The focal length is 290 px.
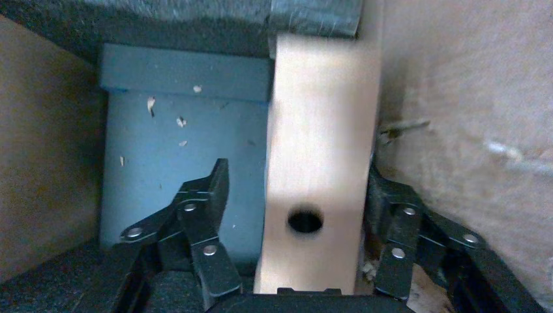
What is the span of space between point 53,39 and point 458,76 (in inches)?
12.83

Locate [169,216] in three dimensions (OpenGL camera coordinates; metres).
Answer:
(-0.041, -0.022, -0.107)

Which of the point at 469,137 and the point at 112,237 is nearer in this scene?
the point at 469,137

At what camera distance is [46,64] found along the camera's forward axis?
26.6 cm

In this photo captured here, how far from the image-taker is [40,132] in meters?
0.266

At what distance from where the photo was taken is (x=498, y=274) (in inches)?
3.25

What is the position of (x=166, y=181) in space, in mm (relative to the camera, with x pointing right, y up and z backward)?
(-114, -22, -290)

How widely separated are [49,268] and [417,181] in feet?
1.072

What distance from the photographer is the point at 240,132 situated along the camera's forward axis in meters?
0.287

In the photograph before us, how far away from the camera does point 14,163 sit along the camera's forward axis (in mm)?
245

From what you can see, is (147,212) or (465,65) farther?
(147,212)

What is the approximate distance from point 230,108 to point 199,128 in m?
0.037

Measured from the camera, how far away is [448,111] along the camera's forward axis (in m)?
0.123

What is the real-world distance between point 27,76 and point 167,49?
12.3 centimetres

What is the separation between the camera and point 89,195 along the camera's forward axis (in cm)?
32.5

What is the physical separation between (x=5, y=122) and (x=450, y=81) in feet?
1.062

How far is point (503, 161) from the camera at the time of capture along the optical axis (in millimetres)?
97

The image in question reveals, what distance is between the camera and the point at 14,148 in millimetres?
244

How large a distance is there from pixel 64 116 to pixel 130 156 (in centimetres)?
8.1

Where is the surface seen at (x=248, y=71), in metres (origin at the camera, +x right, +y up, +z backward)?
(-0.029, 0.085, -0.274)

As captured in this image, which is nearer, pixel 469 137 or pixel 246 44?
pixel 469 137
